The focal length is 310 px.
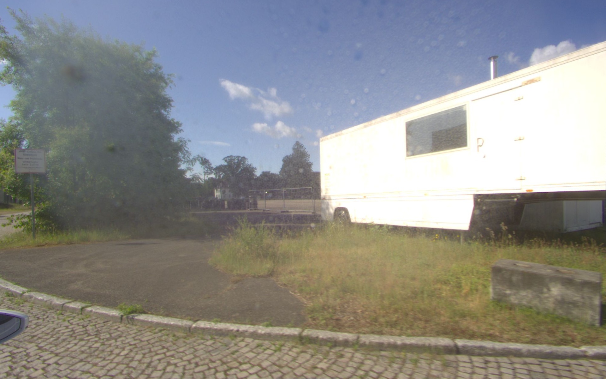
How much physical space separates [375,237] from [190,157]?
8.91m

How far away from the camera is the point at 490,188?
6.92 metres

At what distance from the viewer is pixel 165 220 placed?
12873 millimetres

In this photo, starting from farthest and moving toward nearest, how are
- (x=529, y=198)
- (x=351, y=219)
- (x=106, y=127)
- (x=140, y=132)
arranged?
(x=140, y=132) > (x=106, y=127) > (x=351, y=219) > (x=529, y=198)

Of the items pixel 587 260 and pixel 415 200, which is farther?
pixel 415 200

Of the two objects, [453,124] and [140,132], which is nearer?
[453,124]

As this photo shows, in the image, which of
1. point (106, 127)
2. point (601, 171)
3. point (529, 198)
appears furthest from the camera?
point (106, 127)

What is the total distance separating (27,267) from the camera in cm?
634

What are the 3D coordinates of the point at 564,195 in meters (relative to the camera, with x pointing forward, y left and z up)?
(6.23, -5.25, -0.01)

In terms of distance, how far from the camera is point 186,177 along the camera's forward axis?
45.2ft

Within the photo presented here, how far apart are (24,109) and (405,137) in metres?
15.5

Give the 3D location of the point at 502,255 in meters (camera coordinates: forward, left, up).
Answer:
(5.79, -3.71, -1.08)

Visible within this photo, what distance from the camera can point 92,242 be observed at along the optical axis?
9.79m

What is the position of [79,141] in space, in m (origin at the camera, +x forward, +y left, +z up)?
(11.42, 8.25, 1.91)

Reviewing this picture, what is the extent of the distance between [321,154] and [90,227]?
9.08 m

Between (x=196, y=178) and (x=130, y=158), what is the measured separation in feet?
10.0

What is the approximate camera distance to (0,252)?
27.5 ft

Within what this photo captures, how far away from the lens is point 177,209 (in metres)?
13.5

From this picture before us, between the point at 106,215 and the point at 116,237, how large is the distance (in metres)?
1.91

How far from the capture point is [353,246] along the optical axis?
781cm

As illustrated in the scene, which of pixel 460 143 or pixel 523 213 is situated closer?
pixel 523 213

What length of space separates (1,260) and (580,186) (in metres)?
12.2

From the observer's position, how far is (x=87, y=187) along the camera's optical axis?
11216 mm
